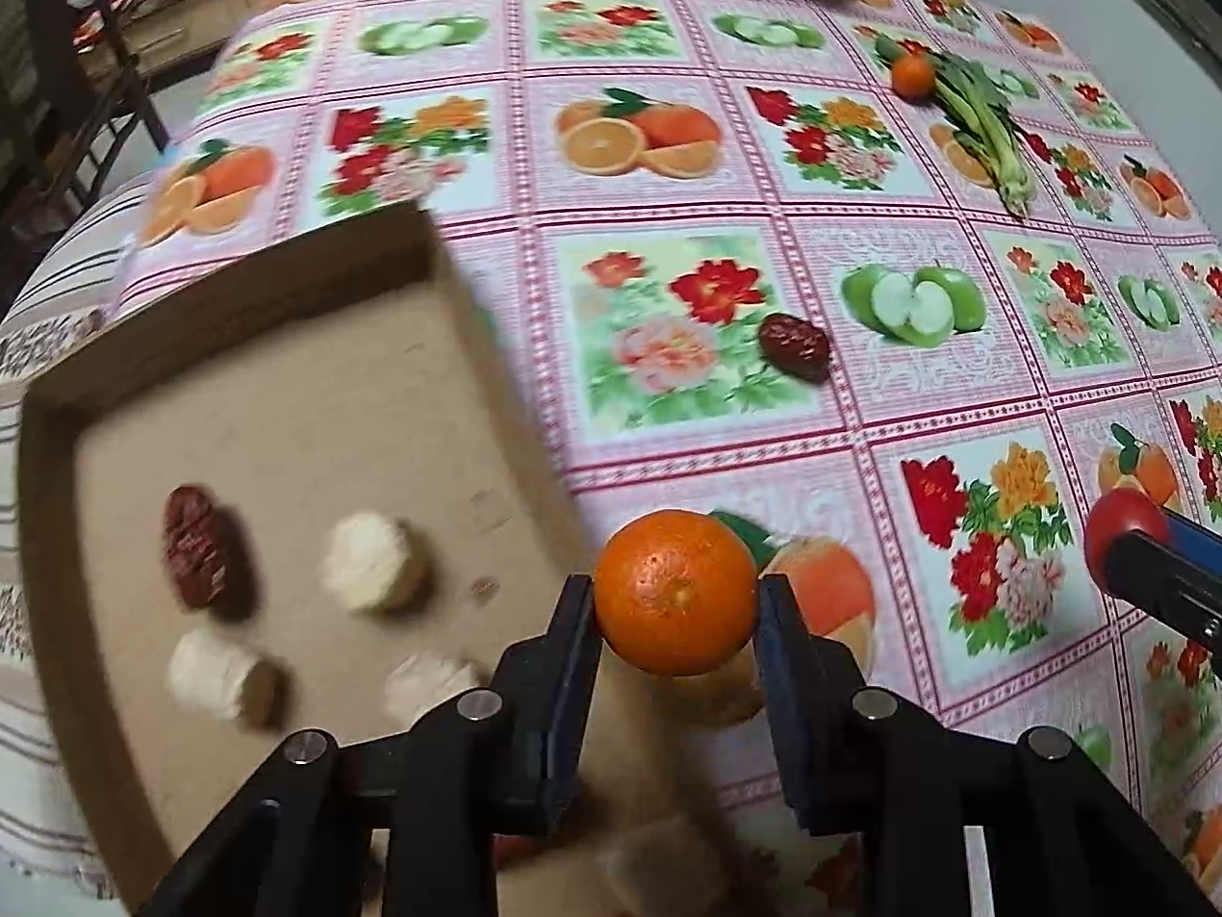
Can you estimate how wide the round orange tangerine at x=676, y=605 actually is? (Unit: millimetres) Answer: 31mm, roughly.
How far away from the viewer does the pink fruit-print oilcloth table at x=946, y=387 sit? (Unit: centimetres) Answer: About 25.9cm from the camera.
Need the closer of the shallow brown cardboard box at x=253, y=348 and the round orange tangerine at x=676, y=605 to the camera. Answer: The round orange tangerine is closest.
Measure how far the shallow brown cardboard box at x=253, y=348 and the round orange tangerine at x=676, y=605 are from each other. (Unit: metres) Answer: I'd say 0.211m.
